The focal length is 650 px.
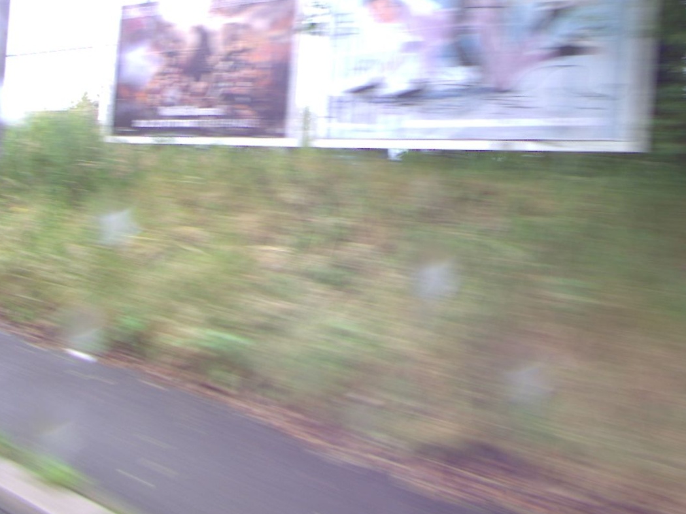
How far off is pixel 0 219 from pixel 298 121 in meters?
3.85

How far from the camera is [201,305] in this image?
522 centimetres

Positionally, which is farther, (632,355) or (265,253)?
(265,253)

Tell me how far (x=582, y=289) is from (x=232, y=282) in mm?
2869

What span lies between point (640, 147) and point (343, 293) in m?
3.29

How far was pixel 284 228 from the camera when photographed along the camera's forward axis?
687cm

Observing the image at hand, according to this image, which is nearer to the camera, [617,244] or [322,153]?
[617,244]

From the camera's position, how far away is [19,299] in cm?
623

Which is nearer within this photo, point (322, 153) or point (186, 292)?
point (186, 292)

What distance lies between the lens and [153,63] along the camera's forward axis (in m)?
9.78

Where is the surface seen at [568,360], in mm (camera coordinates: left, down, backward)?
(-1559, 690, -4614)

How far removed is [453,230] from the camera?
623 cm

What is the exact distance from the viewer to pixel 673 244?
5.52m

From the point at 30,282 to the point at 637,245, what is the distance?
5612 millimetres

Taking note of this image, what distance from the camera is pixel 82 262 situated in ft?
19.1

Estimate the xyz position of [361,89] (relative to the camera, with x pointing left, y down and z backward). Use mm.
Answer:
(-225, -2026, -8003)

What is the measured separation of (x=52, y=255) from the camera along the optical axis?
641 centimetres

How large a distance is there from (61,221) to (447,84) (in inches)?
187

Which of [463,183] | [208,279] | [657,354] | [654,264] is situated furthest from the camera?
[463,183]

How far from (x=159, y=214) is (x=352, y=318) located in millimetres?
3312

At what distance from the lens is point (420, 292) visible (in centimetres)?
523

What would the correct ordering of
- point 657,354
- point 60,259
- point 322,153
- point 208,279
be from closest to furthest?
point 657,354
point 208,279
point 60,259
point 322,153

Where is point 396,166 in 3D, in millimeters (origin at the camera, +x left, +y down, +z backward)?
(-630, -1041, -7649)
